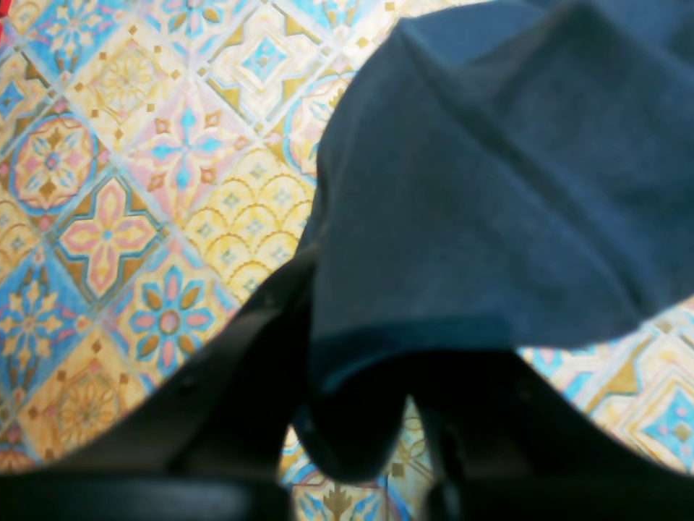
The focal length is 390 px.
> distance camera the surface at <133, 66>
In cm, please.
The surface at <133, 66> sits about 34.4 centimetres away.
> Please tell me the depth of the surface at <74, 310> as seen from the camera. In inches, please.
Around 12.1 inches.
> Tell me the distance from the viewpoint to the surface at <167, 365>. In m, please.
That's 0.274 metres.
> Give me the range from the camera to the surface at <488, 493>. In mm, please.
Looks like 42 millimetres.
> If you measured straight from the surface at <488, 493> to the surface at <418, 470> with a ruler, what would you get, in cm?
roughly 20.6 centimetres
